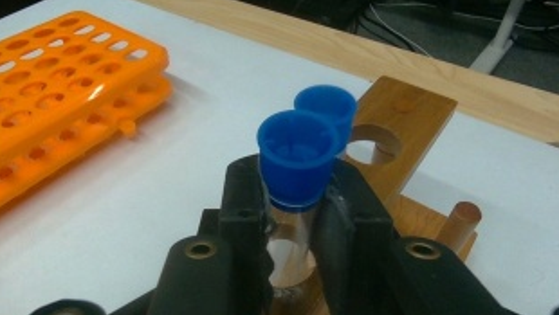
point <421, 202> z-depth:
9.5 inches.
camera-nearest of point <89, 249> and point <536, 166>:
Point <89, 249>.
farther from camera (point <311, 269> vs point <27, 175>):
Point <27, 175>.
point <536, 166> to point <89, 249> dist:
11.1 inches.
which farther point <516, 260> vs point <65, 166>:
Point <65, 166>.
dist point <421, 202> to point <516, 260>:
2.2 inches.
